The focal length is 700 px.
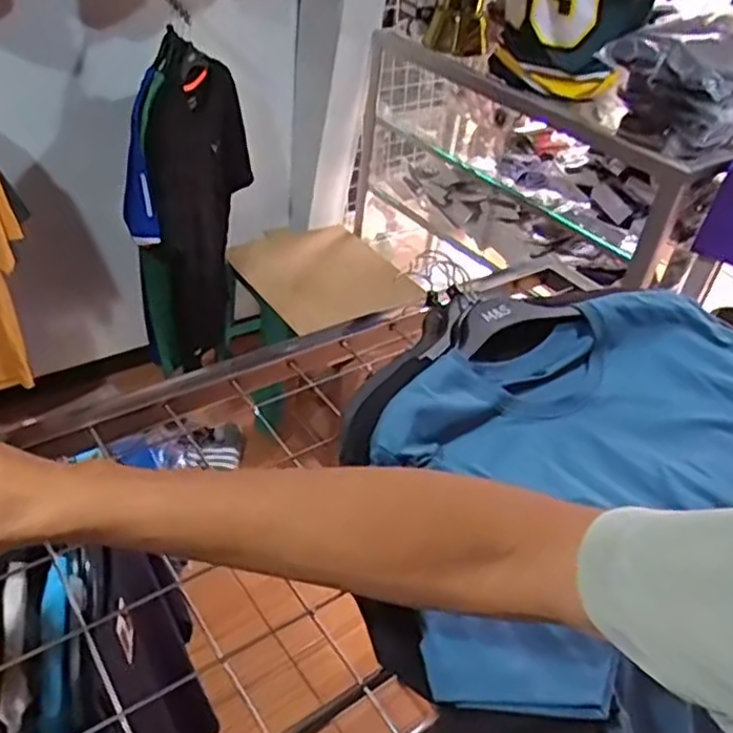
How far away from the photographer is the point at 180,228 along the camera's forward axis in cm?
151.1

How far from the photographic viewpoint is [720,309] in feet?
4.887

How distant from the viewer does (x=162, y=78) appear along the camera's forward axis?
137.4 cm

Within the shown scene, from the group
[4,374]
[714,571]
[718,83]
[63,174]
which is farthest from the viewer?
[63,174]

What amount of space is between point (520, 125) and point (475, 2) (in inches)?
11.98

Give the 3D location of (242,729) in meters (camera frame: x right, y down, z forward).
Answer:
(-0.227, 0.661, 1.276)

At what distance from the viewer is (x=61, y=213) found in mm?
1784

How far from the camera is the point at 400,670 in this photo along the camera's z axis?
449 millimetres

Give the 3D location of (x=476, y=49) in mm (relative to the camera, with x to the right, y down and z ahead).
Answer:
(265, -764, 1691)

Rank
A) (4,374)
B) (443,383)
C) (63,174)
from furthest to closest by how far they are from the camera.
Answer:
(63,174)
(4,374)
(443,383)

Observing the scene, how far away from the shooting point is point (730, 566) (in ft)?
0.866

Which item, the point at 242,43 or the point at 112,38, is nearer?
the point at 112,38

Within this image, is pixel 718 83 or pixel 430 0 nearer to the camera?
pixel 718 83

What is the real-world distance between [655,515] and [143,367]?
6.536 ft

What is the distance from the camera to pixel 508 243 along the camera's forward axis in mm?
1789

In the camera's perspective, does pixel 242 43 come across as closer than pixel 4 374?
No

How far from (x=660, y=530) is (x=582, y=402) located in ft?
1.248

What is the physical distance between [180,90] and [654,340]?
1105mm

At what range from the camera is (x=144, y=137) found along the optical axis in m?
1.373

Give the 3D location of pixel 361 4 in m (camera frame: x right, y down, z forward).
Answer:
(-0.012, -0.918, 1.778)

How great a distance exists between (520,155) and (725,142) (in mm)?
518

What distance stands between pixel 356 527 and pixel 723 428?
1.396 ft

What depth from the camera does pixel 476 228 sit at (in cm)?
183.7
